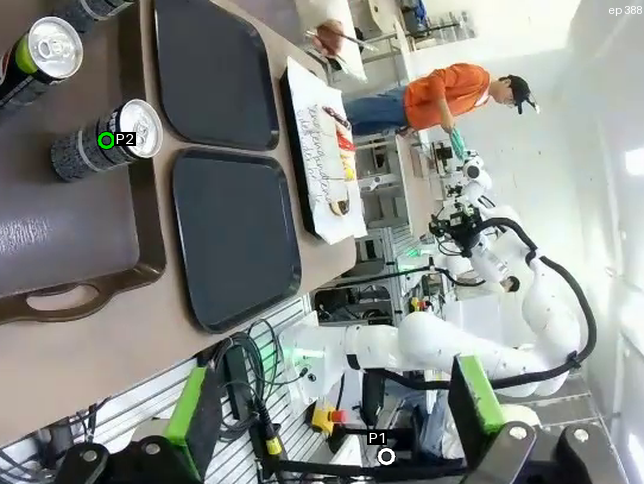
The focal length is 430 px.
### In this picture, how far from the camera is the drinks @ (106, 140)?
32.1 cm

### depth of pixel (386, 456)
326.4 cm

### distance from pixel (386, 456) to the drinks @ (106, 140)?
356.5 cm

